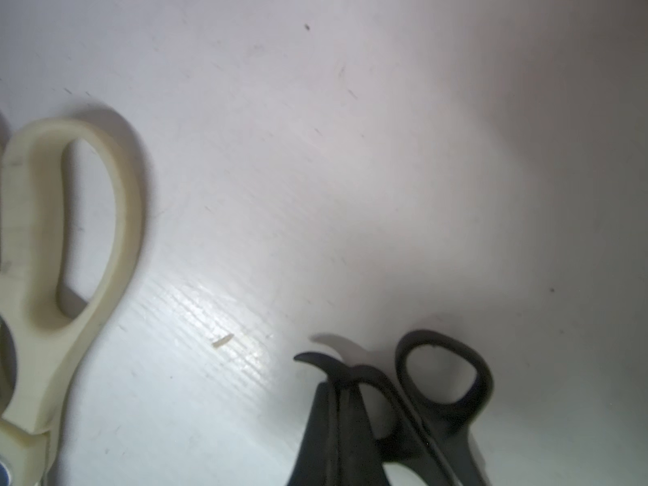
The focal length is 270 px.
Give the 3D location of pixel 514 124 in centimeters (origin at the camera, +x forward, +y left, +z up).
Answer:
(7.8, -5.6, 3.2)

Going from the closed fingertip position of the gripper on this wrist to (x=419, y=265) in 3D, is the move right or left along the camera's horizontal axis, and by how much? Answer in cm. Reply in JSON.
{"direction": "right", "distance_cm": 2.6}

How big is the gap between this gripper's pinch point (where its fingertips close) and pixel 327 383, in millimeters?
10

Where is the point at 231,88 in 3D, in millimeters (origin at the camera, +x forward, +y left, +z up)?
(79, 27, 42)

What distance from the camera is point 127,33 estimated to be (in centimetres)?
7.9

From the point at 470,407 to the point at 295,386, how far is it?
5.7 centimetres

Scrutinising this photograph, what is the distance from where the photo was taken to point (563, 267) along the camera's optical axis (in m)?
0.082

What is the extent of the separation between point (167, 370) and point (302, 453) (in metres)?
0.054

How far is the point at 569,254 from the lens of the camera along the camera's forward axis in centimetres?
8.1

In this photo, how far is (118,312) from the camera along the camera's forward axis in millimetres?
90

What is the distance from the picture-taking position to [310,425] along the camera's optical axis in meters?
0.073

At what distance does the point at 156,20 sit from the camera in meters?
0.078

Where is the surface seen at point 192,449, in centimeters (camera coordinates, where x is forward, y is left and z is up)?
(9.5, 4.5, -6.6)

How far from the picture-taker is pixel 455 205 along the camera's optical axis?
3.20 inches

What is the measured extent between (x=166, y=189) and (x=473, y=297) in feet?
0.325

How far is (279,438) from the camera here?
0.093 meters

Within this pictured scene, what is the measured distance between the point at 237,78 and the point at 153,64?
0.080ft

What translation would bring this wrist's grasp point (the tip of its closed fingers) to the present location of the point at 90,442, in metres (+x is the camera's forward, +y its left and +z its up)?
(0.001, 0.084, -0.013)

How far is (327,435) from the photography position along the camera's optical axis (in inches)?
2.74

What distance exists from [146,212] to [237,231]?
1.11 inches

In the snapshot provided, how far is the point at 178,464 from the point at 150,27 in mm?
129

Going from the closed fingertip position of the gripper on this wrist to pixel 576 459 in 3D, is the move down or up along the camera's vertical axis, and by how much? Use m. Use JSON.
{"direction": "down", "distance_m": 0.018}
